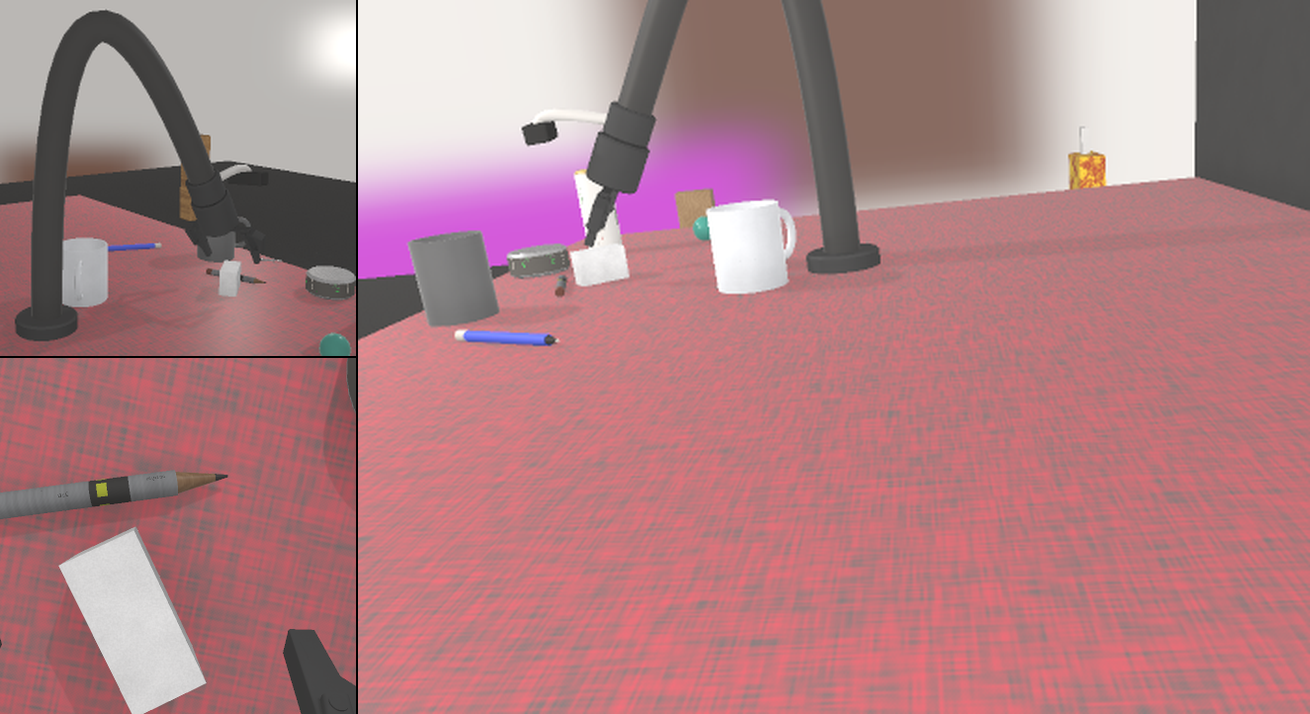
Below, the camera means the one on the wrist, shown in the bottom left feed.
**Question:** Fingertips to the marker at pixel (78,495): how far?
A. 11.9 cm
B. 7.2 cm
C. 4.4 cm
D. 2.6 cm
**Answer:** B

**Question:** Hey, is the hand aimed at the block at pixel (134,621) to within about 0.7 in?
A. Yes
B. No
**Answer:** A

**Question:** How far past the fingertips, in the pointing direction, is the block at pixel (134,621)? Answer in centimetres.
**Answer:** 1.4 cm

